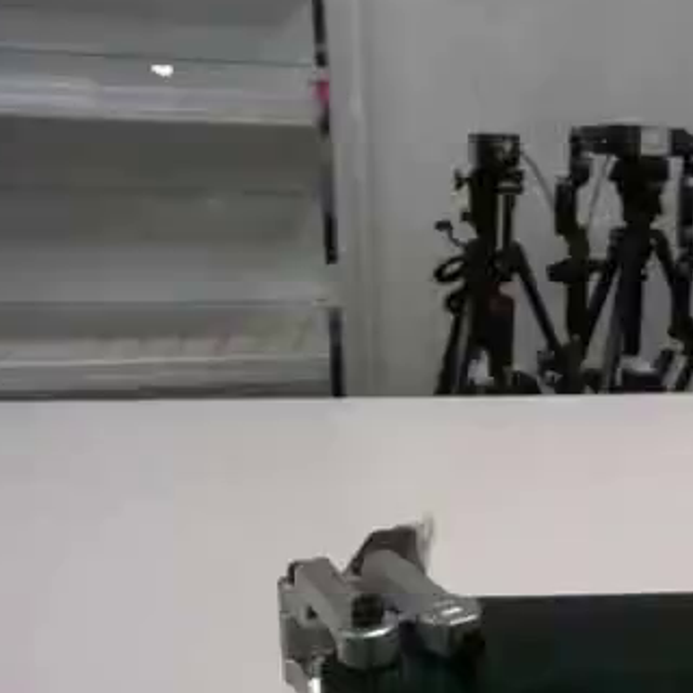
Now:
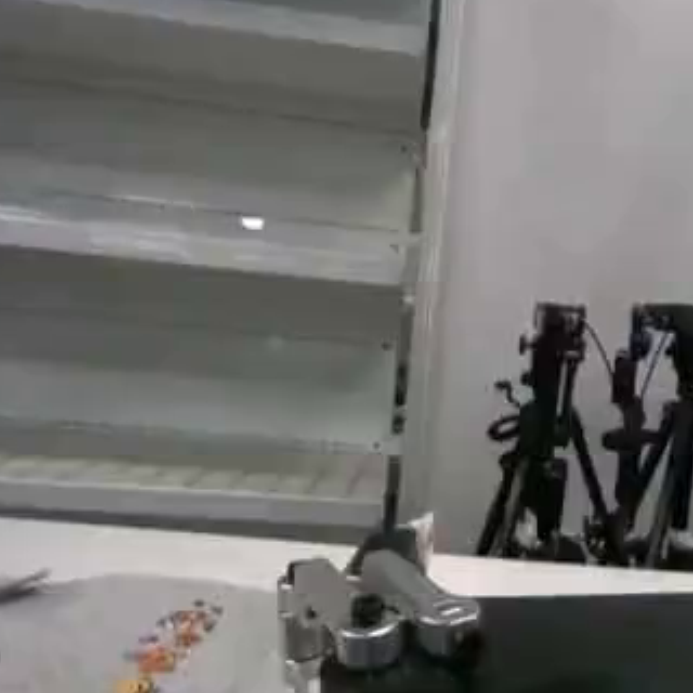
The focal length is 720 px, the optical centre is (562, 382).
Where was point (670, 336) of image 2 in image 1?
[612, 160]
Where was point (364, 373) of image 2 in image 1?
[292, 223]
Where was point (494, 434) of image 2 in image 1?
[440, 276]
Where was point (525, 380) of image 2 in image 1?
[465, 217]
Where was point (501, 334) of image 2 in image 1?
[433, 169]
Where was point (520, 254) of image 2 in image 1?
[449, 81]
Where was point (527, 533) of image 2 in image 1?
[480, 371]
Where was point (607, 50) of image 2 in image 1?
out of view
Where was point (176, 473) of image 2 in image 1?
[113, 344]
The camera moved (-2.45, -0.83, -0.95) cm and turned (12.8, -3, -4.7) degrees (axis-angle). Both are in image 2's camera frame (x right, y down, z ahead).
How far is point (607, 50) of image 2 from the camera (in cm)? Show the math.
Match in image 1: out of view, so can't triangulate
Estimated depth: about 166.8 cm
